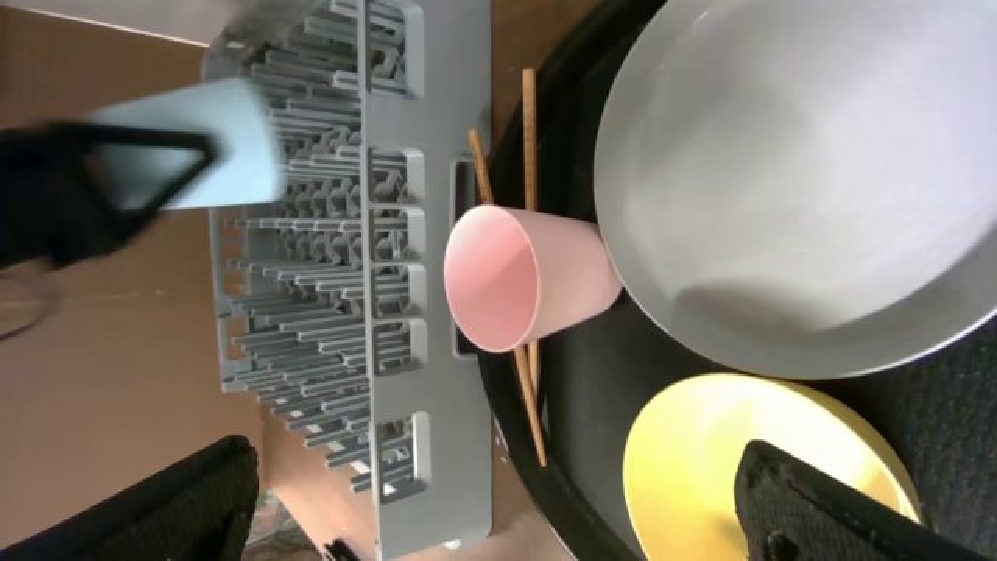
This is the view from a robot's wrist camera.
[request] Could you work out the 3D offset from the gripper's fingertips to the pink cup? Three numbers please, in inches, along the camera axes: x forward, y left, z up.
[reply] (8.1, -0.4, 1.4)
